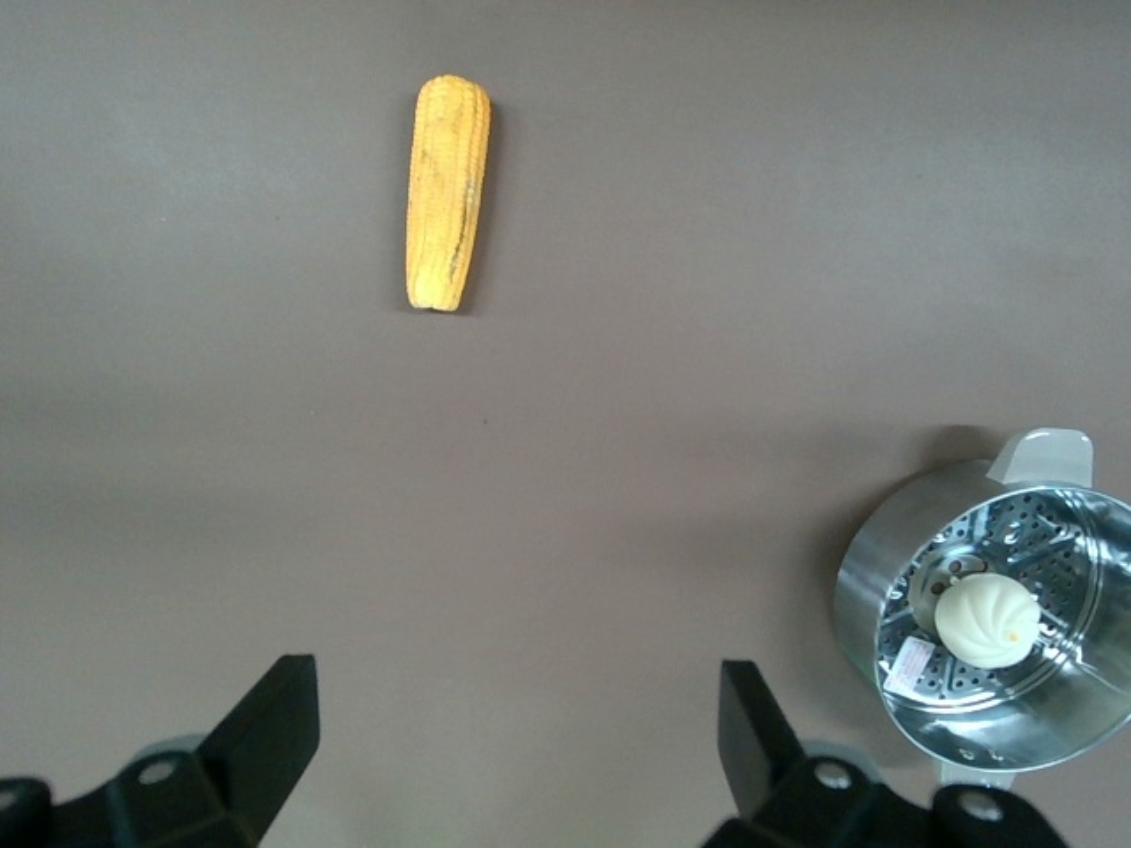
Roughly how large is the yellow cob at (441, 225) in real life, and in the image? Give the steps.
True size ≈ 15.1 cm
Endpoints: (433, 307), (456, 77)
Apparent size = sqrt((456 - 433)^2 + (307 - 77)^2) = 231 px
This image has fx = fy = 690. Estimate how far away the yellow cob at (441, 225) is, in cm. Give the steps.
Depth = focal length * true size / apparent size = 690 * 15.1 / 231 = 45.1 cm
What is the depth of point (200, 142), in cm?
48.5
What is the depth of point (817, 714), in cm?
60.9
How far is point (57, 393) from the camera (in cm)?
51.8
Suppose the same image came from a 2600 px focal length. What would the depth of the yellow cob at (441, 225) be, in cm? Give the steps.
Depth = focal length * true size / apparent size = 2600 * 15.1 / 231 = 170.0 cm
